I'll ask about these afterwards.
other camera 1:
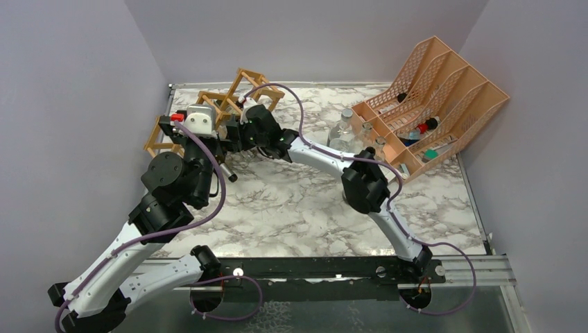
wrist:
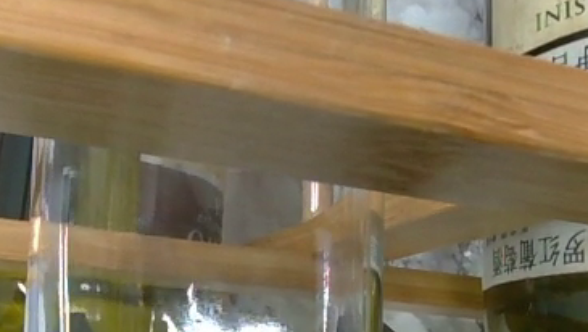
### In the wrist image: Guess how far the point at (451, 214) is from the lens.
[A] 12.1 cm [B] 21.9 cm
A

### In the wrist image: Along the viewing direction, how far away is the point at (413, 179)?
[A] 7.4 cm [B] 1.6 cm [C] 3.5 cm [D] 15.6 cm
A

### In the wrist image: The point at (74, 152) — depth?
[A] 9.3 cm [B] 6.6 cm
A

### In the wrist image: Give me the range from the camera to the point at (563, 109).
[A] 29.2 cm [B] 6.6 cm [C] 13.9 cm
B

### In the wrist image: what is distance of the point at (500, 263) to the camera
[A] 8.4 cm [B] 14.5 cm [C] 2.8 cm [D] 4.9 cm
B

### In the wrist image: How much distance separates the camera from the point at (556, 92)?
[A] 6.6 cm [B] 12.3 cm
A

